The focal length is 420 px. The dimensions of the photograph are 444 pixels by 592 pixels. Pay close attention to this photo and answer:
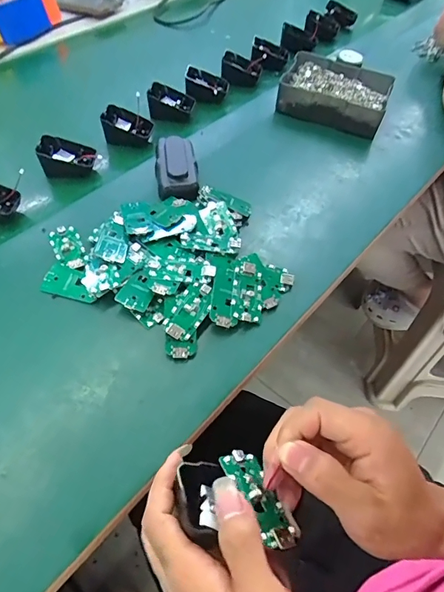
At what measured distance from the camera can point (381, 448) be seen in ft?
0.78

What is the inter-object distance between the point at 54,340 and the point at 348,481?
290 mm

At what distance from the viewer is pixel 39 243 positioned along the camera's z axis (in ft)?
1.52

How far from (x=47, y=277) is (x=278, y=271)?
243 mm

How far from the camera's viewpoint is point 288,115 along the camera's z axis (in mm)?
649

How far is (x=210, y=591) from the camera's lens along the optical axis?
0.21 metres

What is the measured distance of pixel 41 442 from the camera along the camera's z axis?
33.8cm

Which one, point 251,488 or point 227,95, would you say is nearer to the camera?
point 251,488

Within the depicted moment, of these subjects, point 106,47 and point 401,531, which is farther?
point 106,47

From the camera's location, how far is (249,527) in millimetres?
220

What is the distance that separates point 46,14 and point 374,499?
3.143 ft

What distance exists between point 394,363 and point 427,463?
29.0cm

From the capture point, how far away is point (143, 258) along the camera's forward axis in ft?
1.44

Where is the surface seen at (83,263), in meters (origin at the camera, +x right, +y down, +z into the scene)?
(-0.146, -0.035, 0.437)

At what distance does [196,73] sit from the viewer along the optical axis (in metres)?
0.66

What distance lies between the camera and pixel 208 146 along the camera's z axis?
57.6 cm

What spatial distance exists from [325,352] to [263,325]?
88.2 centimetres

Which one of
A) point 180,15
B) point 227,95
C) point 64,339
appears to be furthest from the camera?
point 180,15

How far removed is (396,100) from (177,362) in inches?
23.73

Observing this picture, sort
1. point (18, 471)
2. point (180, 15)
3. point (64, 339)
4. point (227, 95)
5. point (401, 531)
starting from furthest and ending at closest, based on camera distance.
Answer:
point (180, 15), point (227, 95), point (64, 339), point (18, 471), point (401, 531)

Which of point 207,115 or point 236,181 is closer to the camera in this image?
point 236,181

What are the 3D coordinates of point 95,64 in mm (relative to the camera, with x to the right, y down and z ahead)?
(-274, -502, 902)

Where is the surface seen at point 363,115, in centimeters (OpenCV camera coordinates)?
(20.7, -26.5, 60.8)
